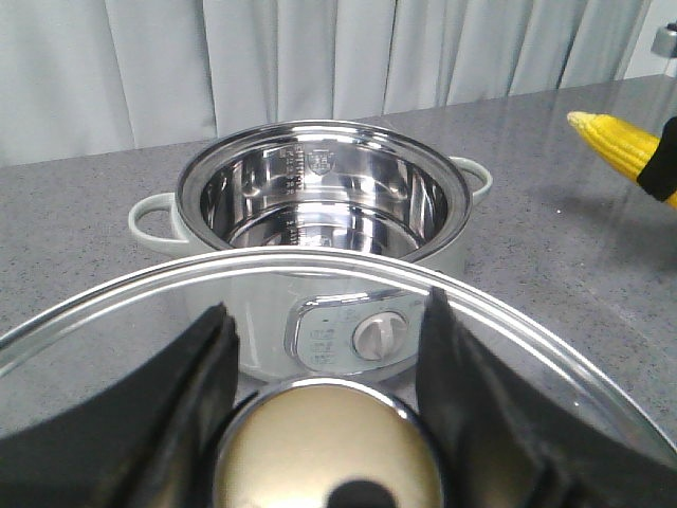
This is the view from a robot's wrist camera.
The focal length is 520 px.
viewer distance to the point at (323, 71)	0.79 metres
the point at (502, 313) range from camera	0.18 metres
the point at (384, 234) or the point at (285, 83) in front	The point at (384, 234)
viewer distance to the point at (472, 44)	0.87 metres
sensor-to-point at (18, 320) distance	0.47 metres
